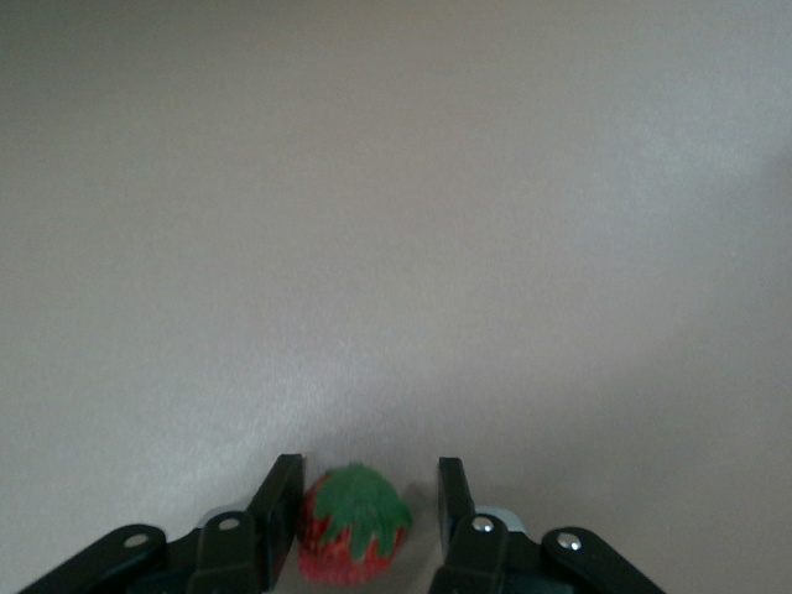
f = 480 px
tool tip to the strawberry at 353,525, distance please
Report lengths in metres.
around 0.035 m
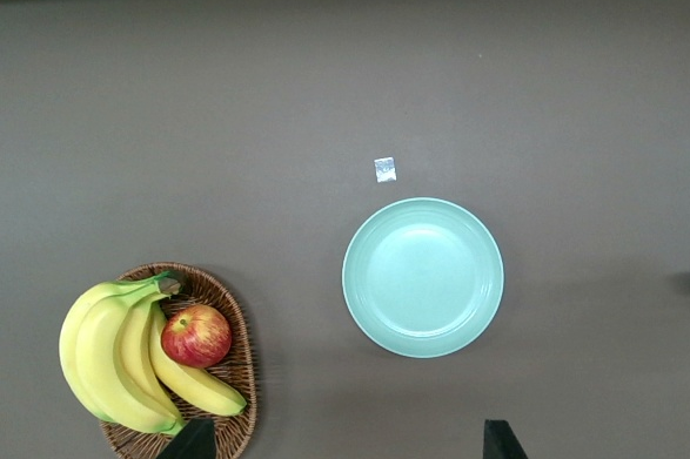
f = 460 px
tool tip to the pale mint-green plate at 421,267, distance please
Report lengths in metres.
around 0.420 m
